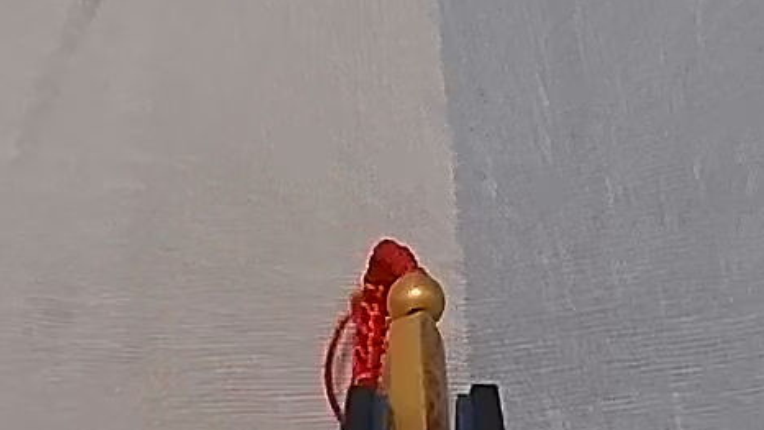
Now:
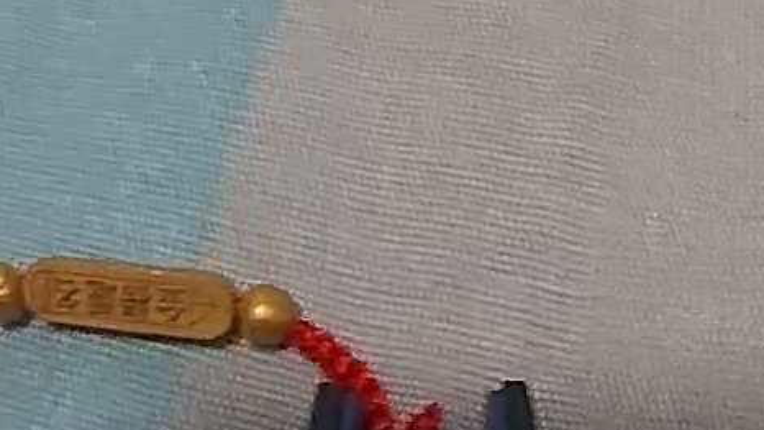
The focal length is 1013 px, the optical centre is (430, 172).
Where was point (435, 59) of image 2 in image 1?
out of view
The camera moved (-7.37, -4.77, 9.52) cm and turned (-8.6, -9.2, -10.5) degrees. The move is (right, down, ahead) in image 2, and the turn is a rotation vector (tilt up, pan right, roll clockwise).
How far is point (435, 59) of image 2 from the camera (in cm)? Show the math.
In image 1: out of view, so can't triangulate
Depth by eye ~ 14.7 cm
